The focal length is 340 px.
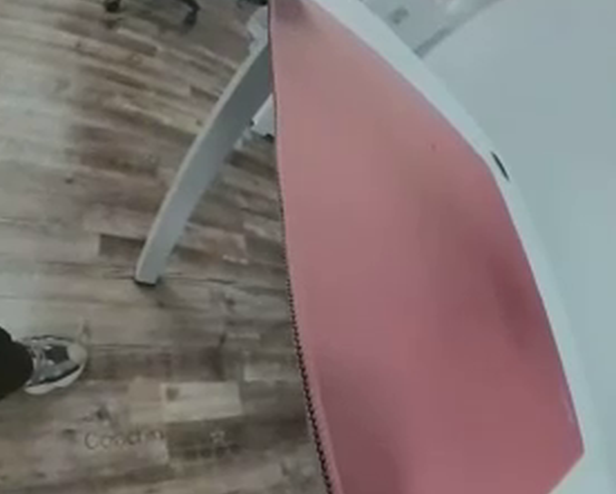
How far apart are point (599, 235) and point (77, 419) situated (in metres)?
1.242

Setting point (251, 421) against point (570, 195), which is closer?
point (570, 195)

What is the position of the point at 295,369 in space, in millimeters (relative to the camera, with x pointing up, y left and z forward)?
(-387, 50, 1046)

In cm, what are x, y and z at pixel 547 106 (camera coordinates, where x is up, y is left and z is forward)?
(43.5, -61.5, 80.7)

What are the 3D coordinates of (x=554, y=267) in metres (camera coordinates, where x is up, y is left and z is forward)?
(-0.011, -0.576, 0.680)

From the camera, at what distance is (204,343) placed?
920 mm

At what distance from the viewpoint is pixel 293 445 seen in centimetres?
88.0

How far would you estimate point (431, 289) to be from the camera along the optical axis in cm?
16.9

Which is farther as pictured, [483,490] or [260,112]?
[260,112]

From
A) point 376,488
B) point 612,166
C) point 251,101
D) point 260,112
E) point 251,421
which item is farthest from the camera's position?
point 260,112

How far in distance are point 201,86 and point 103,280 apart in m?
1.012

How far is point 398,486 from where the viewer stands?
99 mm

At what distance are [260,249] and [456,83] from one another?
2.831 feet

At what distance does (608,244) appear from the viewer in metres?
0.595

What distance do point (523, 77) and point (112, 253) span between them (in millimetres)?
1232

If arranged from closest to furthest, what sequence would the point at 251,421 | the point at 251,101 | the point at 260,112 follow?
1. the point at 251,101
2. the point at 251,421
3. the point at 260,112

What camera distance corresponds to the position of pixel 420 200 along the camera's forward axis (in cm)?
21.3

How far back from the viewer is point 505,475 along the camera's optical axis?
0.131 meters

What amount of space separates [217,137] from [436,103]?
34.2 centimetres

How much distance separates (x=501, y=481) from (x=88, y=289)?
94.6 centimetres

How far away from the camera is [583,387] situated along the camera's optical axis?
0.433 metres

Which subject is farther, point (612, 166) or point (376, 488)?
point (612, 166)

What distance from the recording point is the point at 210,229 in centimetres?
115.4
